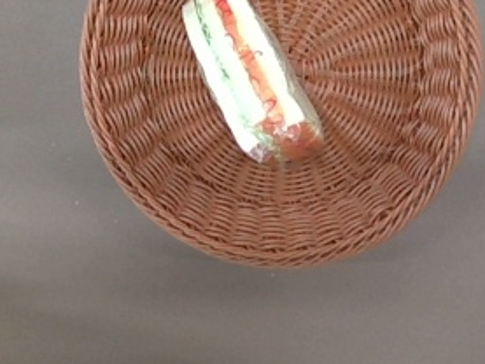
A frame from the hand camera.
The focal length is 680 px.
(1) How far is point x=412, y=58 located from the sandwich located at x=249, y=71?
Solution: 149 millimeters.
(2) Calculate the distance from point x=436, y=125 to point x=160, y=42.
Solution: 225 millimeters.
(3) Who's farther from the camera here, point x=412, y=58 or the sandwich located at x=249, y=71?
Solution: Point x=412, y=58.
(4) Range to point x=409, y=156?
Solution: 528 millimeters.
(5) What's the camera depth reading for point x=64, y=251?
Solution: 605 millimeters.
